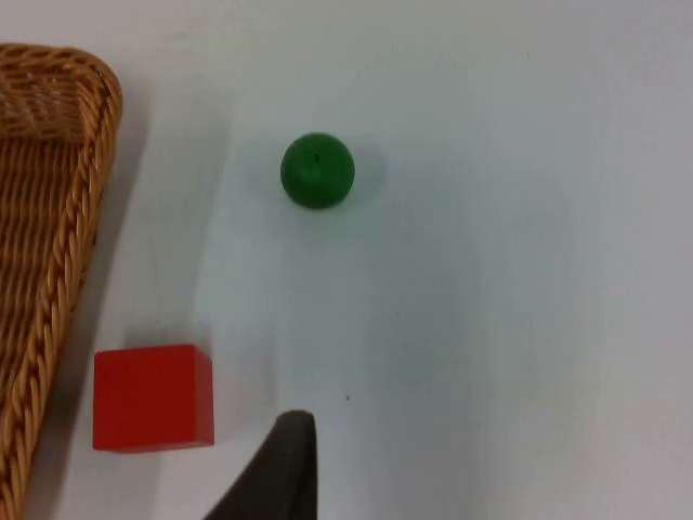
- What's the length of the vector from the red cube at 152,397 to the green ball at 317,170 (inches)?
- Estimated: 6.1 in.
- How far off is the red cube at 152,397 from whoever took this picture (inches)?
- The red cube at 152,397 sits about 12.8 in away.
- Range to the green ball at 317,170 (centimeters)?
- 38.0 cm, roughly.
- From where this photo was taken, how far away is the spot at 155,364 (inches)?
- Looks like 13.0 in.
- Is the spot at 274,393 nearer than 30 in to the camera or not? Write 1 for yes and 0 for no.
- 1
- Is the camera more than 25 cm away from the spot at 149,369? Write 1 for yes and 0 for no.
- 1
